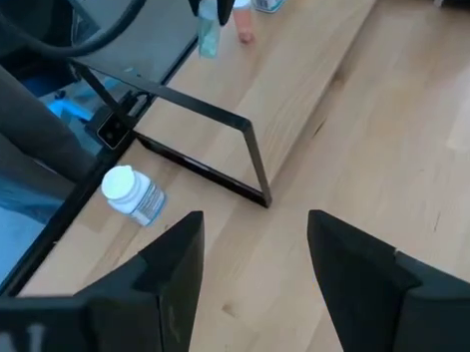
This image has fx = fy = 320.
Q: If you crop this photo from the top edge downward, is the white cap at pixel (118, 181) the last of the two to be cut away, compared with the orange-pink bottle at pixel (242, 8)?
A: yes
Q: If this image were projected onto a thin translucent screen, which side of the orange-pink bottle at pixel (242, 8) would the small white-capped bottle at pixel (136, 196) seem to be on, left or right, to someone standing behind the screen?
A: right
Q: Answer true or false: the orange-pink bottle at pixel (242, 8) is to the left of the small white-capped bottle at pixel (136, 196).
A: false
